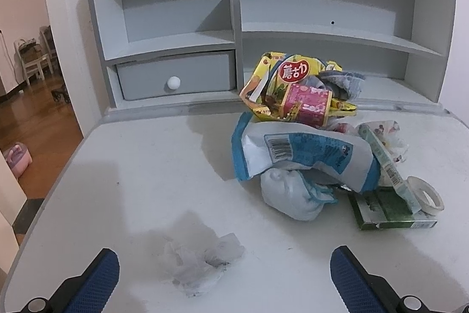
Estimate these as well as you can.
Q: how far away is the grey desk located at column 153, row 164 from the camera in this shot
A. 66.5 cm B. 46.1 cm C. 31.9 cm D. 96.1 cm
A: C
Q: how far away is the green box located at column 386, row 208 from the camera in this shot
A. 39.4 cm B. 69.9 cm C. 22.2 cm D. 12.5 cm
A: C
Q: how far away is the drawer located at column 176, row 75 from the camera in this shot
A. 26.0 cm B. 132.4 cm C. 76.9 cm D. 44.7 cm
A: D
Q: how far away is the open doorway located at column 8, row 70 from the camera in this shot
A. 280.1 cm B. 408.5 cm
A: A
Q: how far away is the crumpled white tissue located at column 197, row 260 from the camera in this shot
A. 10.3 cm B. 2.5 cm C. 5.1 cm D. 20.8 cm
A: D
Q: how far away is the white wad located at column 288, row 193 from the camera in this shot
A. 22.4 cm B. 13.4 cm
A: A
